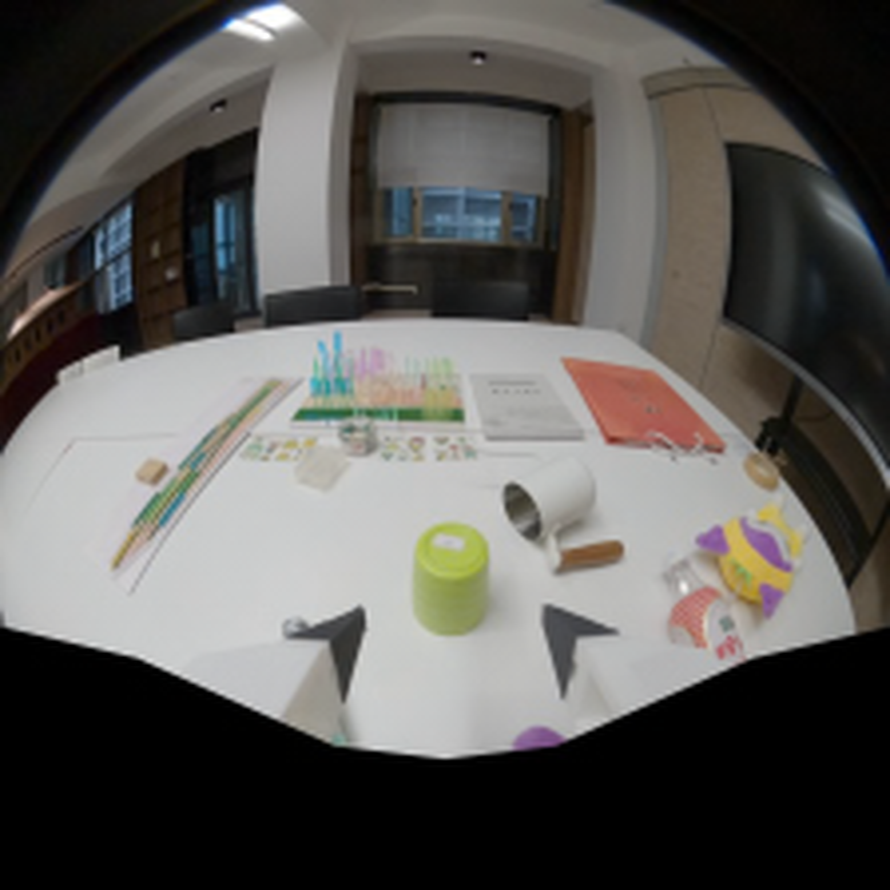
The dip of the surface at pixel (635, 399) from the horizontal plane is 1 degree.
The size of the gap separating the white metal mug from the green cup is 92 mm.
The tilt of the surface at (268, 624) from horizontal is 0 degrees.
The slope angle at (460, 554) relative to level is 2 degrees.
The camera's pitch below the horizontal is 35 degrees.
